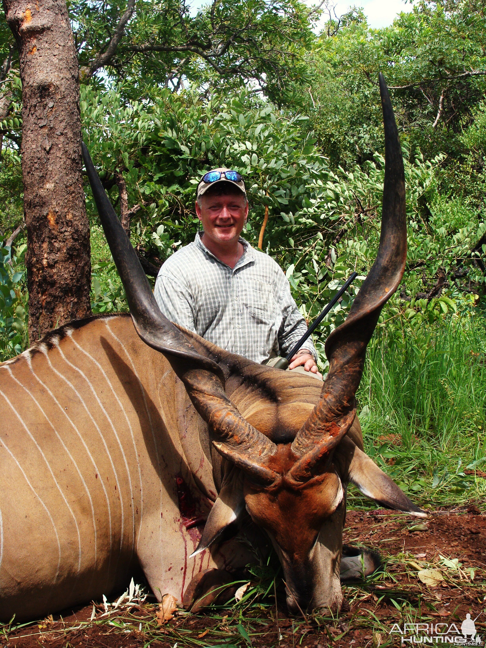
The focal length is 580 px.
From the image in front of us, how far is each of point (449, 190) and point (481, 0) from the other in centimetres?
700

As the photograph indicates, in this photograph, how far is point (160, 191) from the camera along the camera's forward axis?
16.8ft

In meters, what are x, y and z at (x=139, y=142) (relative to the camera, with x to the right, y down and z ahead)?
(-0.90, -1.58, 5.06)

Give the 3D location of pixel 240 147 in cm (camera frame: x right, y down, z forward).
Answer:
(-2, -154, 508)

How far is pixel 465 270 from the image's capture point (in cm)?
600

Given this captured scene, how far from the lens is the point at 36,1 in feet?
11.9

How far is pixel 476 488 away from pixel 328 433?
1.64m

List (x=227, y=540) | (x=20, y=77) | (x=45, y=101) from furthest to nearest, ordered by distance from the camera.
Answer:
(x=20, y=77), (x=45, y=101), (x=227, y=540)

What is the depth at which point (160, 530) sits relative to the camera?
2.49m

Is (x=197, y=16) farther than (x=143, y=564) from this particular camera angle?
Yes

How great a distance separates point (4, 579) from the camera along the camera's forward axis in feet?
7.19

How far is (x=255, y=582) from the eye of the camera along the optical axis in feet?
7.83

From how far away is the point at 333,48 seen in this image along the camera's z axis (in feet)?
80.4

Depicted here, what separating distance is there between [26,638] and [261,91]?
43.4 ft

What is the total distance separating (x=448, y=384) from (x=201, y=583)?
2.41 metres

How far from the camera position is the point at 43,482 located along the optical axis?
91.5 inches

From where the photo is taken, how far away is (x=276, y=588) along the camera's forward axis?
89.7 inches

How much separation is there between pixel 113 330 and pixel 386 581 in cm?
164

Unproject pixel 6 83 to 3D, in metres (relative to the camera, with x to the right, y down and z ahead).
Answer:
(-2.57, -2.62, 6.34)

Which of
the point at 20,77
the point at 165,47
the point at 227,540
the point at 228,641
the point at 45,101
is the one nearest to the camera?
the point at 228,641

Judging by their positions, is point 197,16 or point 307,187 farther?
point 197,16

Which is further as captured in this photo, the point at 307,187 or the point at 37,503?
the point at 307,187

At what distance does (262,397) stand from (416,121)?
13520 millimetres
